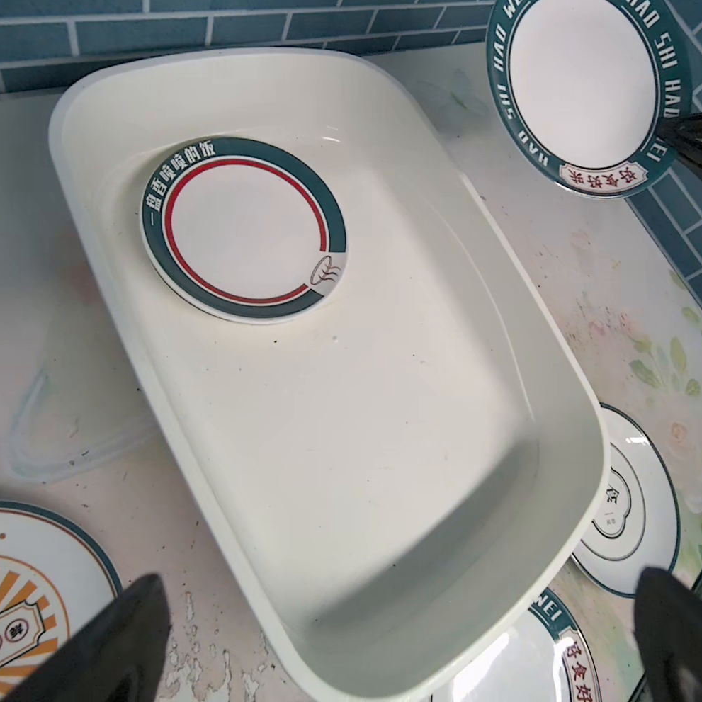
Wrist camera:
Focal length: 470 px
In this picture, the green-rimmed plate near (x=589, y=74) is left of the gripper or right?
Right
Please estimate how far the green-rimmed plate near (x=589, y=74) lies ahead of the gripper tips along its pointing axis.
Approx. 35.2 centimeters
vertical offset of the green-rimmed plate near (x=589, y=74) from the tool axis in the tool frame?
Up 7.9 centimeters
